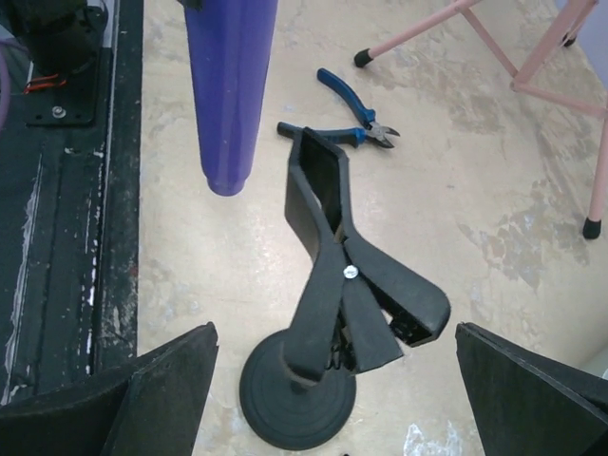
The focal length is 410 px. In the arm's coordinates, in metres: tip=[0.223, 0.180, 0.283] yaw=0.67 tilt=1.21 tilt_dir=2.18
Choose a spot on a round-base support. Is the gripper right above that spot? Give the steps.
Round-base support: pixel (297, 415)
Where the gripper would land: (336, 334)
Offset right in the picture ~ 0.006 m, ignoring height (the point only appears left of the landing spot because of the viewpoint)
Offset up in the picture ~ -0.011 m
Picture right, in the arm's axes = (cos(yaw), sin(yaw)) = (cos(0.67), sin(0.67)) = (0.784, 0.621)
Picture up, in the arm's axes = (-sin(yaw), cos(yaw)) = (-0.621, 0.784)
Move = offset right * picture right + offset up * picture up = 0.006 * (0.784, 0.621) + (-0.011) * (-0.621, 0.784) = (0.012, -0.005) m
New position = tip + move = (0.223, 0.180) + (0.012, -0.005) = (0.235, 0.175) m
Length of the move = sqrt(0.012**2 + (-0.005)**2) = 0.013 m
Lined up (within 0.02 m)? 0.013 < 0.02, so yes
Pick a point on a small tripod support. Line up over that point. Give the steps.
Small tripod support: pixel (336, 344)
Where the gripper would land: (336, 334)
Offset right in the picture ~ -0.004 m
Offset up in the picture ~ -0.010 m
Picture right, in the arm's axes = (cos(yaw), sin(yaw)) = (cos(0.67), sin(0.67)) = (0.784, 0.621)
Picture up, in the arm's axes = (-sin(yaw), cos(yaw)) = (-0.621, 0.784)
Move = offset right * picture right + offset up * picture up = -0.004 * (0.784, 0.621) + (-0.010) * (-0.621, 0.784) = (0.003, -0.010) m
New position = tip + move = (0.223, 0.180) + (0.003, -0.010) = (0.226, 0.170) m
Length of the move = sqrt(0.003**2 + (-0.010)**2) = 0.010 m
Lined up to begin with (within 0.02 m)? 0.010 < 0.02, so yes
